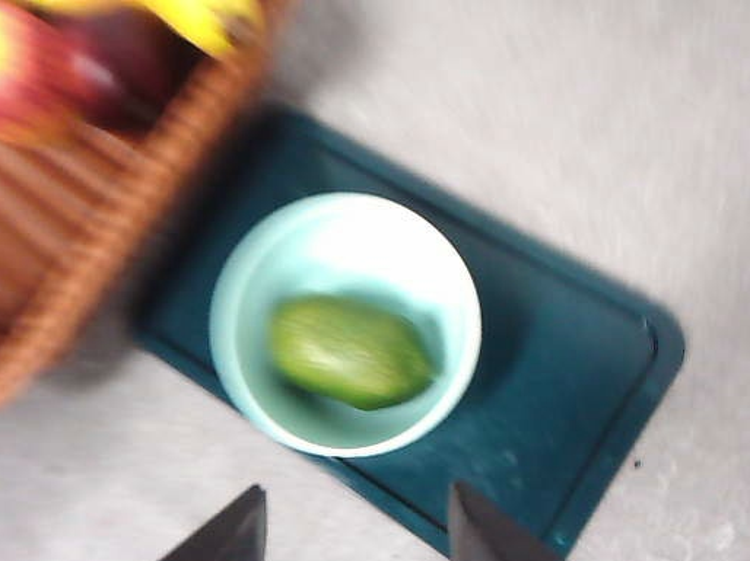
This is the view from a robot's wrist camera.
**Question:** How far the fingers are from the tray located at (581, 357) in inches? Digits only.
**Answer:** 9.4

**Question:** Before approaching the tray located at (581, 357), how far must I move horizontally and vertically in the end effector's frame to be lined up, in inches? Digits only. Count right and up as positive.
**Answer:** (4.5, -2.1)

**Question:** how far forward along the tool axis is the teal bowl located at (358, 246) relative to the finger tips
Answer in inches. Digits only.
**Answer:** 8.7

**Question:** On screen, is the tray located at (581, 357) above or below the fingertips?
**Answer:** above

